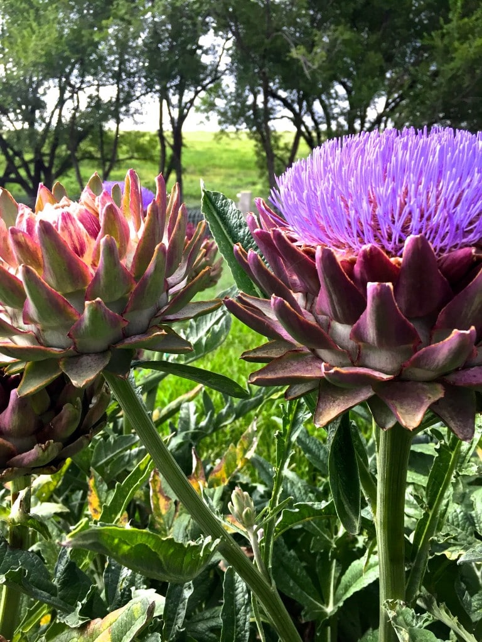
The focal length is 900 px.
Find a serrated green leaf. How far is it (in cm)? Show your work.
Location: (147, 552)
Opposite edges: (70, 537), (208, 563)
Apparent span = √((208 − 70)² + (563 − 537)²) = 140 px
Actual span ≈ 7.7 cm
Distance = focal length × actual span / apparent span = 900 × 7.7 / 140 = 49.5 cm
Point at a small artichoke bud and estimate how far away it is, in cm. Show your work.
Location: (242, 508)
Opposite edges: (235, 488), (250, 528)
Apparent span = √((250 − 235)² + (528 − 488)²) = 43 px
Actual span ≈ 2.6 cm
Distance = focal length × actual span / apparent span = 900 × 2.6 / 43 = 54.4 cm
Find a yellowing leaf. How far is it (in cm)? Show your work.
Location: (160, 505)
Opposite edges: (154, 469), (165, 535)
Apparent span = √((165 − 154)² + (535 − 469)²) = 67 px
Actual span ≈ 4.9 cm
Distance = focal length × actual span / apparent span = 900 × 4.9 / 67 = 65.8 cm
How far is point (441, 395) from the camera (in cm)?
48.1
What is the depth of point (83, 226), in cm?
53.2
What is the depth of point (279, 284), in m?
0.518
